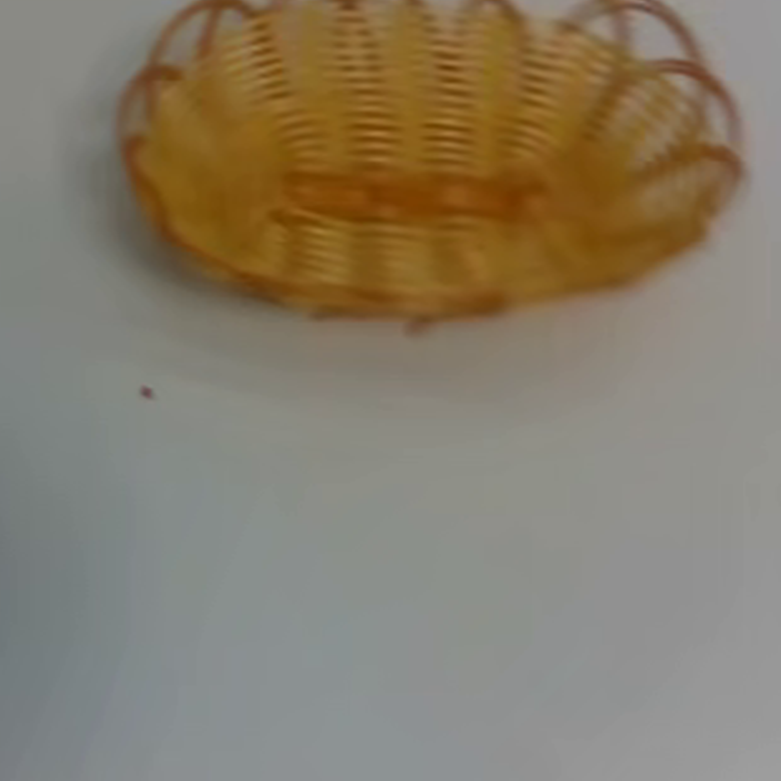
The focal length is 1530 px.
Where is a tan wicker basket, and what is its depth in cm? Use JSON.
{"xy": [359, 147], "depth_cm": 45.8}
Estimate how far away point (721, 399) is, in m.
0.449
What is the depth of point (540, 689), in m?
0.409
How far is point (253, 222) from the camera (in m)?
0.443
